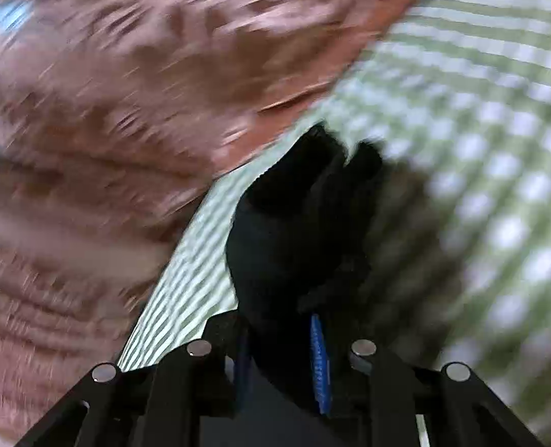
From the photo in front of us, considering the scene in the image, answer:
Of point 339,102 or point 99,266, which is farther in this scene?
point 99,266

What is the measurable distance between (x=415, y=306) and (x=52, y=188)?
0.49 m

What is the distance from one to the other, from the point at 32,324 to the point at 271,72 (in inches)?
27.32

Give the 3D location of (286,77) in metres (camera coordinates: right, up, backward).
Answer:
(0.013, 0.171, -0.335)

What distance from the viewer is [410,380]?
0.201 feet

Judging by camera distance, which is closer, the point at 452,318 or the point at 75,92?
the point at 452,318

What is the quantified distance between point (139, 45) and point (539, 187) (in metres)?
0.36

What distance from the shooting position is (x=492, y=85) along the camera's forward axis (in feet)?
0.54

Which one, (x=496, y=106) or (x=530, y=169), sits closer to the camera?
(x=530, y=169)

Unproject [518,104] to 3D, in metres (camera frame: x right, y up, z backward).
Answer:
(0.157, 0.075, -0.144)

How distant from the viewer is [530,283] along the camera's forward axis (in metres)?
0.11

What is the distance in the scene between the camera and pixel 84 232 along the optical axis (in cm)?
44.4

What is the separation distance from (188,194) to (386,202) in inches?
15.23

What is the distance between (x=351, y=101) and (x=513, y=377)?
0.912ft

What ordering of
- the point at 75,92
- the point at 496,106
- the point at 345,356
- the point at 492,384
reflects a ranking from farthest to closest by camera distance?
the point at 75,92, the point at 496,106, the point at 492,384, the point at 345,356

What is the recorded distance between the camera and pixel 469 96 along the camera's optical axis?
7.09 inches

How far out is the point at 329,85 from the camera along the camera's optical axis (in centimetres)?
32.3

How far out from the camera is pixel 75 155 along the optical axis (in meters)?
0.38

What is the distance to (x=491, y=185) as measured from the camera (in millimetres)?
151

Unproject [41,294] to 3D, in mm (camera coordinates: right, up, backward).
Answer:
(-465, -145, -481)

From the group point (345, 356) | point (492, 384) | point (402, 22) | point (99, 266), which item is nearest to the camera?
point (345, 356)

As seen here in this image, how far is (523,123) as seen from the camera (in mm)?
139

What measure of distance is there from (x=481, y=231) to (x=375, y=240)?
0.08 meters
